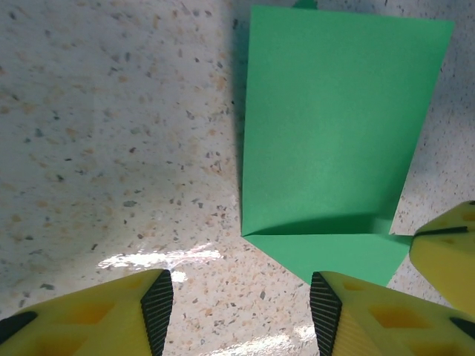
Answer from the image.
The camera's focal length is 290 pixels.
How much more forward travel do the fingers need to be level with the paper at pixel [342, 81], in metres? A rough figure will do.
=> 0.07
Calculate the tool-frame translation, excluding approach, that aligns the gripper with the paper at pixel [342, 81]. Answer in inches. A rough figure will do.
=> right: 2, then up: 2
